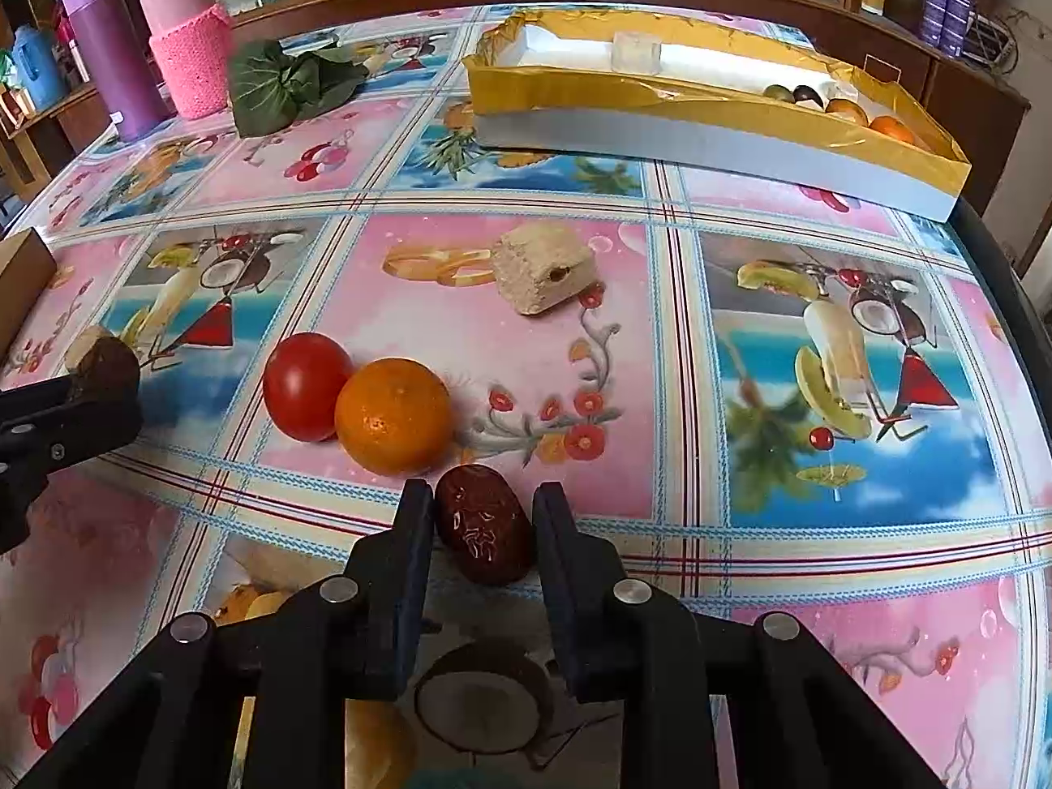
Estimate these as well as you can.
From the lens, the dark fruit seen at (483, 524) is about 115 mm away.
The dark fruit seen at (483, 524) is approximately 21 mm in width.
For the orange seen at (392, 411) versus the purple flask seen at (130, 92), the deeper object is the purple flask.
The orange seen at (392, 411) measures 32 mm across.
